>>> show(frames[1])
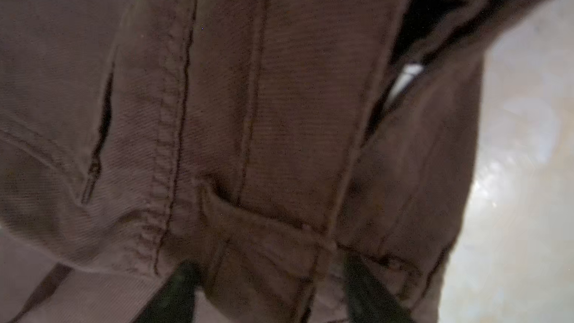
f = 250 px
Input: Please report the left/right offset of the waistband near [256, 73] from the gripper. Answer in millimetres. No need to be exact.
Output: left 3 mm
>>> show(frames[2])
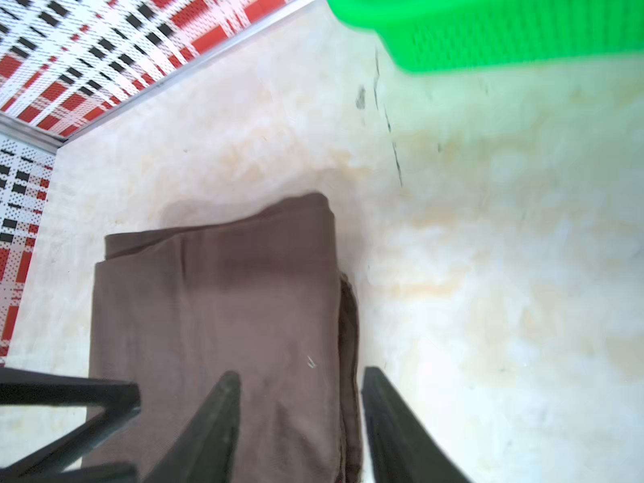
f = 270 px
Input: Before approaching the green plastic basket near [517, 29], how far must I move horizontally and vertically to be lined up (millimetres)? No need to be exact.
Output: right 139 mm, up 123 mm
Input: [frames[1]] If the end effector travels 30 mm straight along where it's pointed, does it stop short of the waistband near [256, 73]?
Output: no
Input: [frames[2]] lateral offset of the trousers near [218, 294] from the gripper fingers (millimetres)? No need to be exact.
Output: left 73 mm
